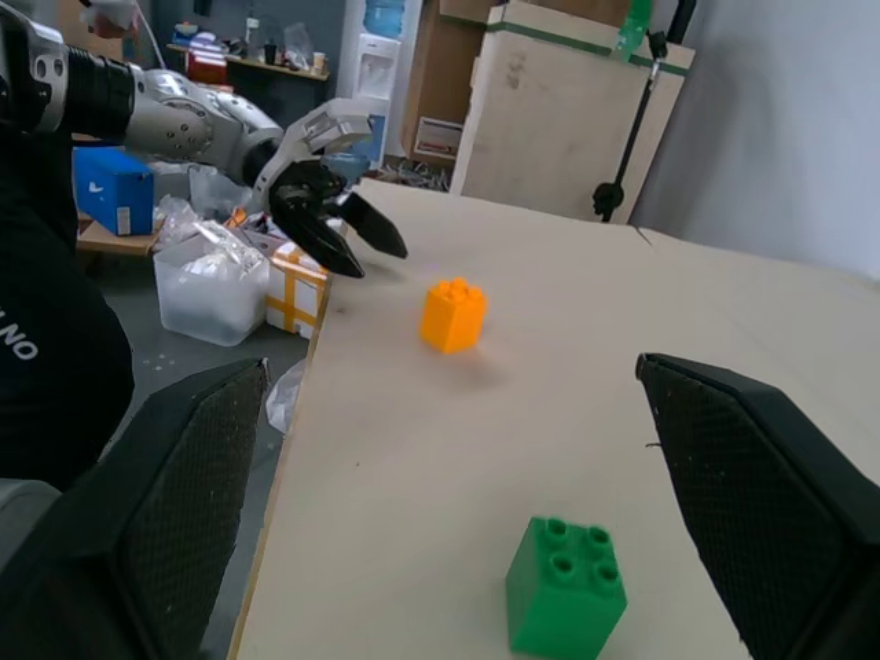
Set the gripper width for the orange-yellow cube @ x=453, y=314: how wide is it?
4.3 centimetres
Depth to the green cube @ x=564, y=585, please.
Maybe 18.5 centimetres.
